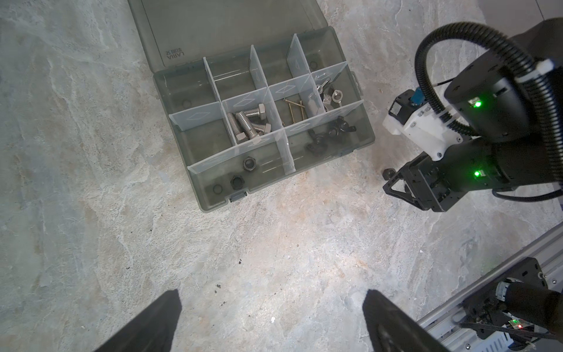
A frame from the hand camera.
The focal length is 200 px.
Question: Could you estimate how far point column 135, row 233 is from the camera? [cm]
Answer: 30 cm

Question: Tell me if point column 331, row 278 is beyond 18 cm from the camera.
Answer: yes

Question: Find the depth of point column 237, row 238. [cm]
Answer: 32 cm

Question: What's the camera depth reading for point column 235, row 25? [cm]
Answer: 35 cm

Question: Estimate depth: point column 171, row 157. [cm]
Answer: 32 cm

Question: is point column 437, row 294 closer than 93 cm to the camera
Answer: yes

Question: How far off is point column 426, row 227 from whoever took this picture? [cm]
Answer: 39 cm

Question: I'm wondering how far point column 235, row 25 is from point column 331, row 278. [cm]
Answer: 45 cm

